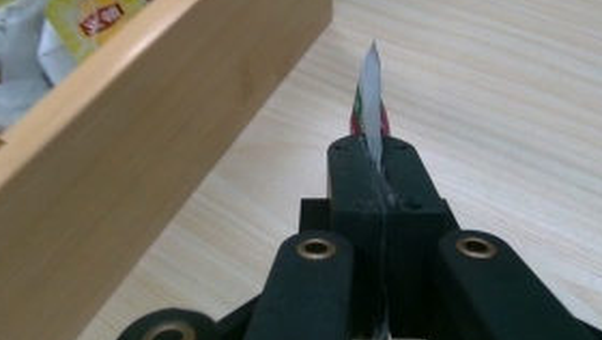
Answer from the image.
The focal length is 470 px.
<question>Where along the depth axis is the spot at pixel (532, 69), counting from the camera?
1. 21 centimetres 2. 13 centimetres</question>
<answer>1</answer>
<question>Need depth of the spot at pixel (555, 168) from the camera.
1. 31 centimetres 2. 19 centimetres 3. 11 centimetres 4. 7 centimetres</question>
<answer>2</answer>
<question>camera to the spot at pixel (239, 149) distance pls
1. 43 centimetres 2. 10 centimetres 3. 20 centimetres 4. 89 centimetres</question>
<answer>3</answer>
